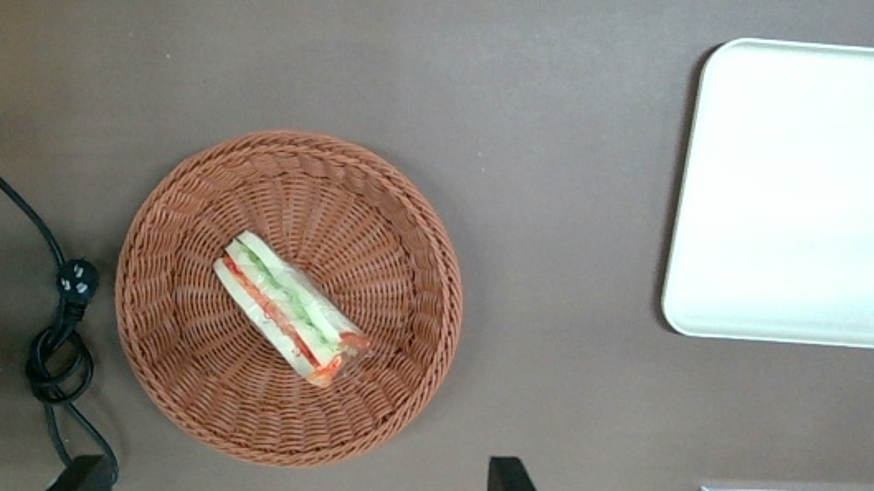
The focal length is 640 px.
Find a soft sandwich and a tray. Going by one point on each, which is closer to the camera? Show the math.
Soft sandwich: at (291, 309), depth ≈ 49.6 cm
Tray: at (787, 192), depth ≈ 57.3 cm
Comparison: 49.6 < 57.3
Closer: soft sandwich
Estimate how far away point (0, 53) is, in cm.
55.1
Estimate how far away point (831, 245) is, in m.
0.584
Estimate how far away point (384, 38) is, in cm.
54.9
